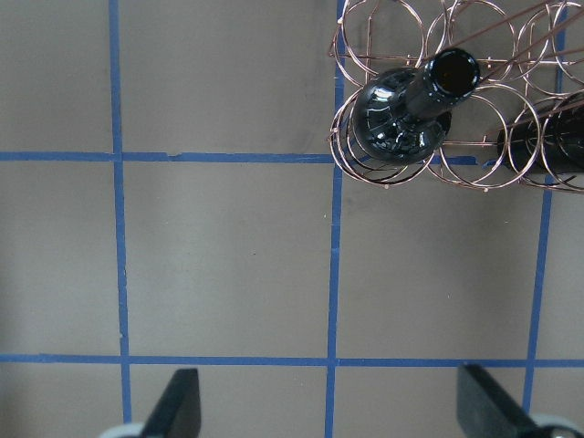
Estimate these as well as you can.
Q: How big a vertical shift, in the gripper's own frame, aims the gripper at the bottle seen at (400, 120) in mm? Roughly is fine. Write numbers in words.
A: up: one hundred thirteen millimetres
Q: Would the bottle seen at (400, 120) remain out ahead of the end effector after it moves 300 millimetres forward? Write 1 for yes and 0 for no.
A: 0
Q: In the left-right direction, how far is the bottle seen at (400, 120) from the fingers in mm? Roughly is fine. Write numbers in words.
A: right: fifty-nine millimetres
